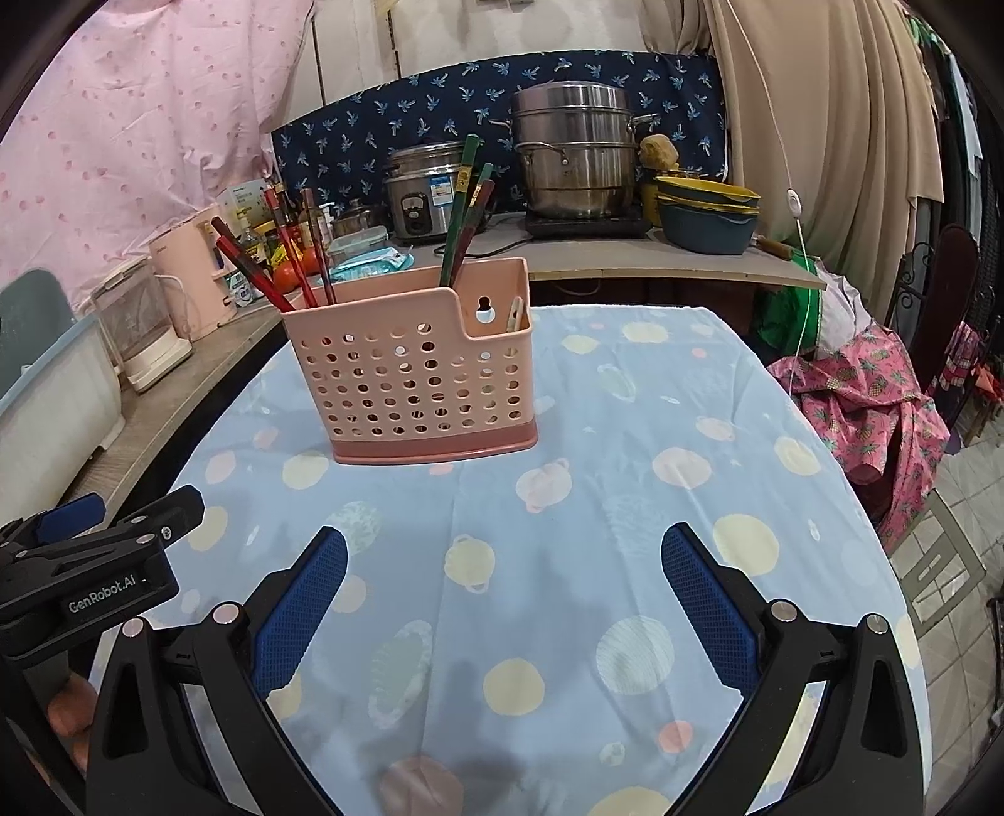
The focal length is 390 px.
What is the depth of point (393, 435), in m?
0.311
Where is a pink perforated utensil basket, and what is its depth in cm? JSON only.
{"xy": [416, 372], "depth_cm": 27.5}
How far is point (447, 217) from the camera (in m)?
0.844
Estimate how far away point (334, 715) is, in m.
0.163
